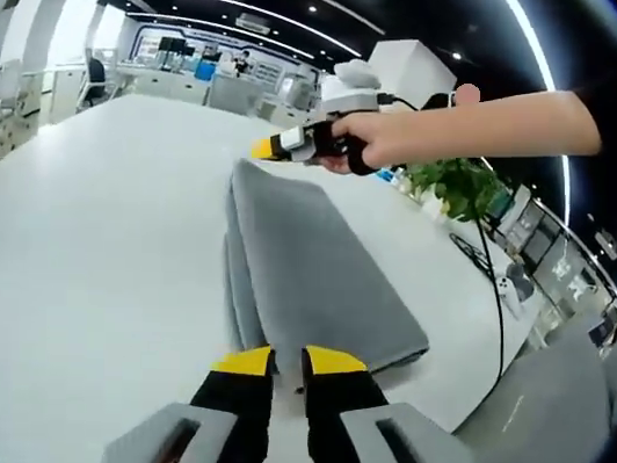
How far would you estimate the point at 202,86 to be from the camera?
2.020 meters

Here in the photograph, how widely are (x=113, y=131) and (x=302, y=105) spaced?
340.0 centimetres

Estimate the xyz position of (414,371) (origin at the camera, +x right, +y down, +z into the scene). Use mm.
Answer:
(110, 143, 206)

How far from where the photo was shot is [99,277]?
5.57 inches

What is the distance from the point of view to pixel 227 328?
17.0 cm

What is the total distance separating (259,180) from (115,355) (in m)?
0.323

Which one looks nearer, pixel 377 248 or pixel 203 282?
pixel 203 282

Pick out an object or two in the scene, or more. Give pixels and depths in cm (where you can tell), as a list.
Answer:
- white worktop [87,244]
- green plant [461,183]: 73.3 cm
- grey towel [314,273]

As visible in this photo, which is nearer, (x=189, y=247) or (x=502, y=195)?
(x=189, y=247)

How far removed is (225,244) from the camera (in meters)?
0.251

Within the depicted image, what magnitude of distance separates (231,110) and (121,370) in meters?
2.491

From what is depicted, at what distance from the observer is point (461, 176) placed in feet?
2.401

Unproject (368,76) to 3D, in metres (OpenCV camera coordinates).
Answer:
(0.073, -0.188, 0.248)

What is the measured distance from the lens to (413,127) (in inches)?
8.61

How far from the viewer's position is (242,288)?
201mm

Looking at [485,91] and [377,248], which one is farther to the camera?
[485,91]

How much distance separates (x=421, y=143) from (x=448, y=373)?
0.849ft

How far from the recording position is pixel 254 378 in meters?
0.078
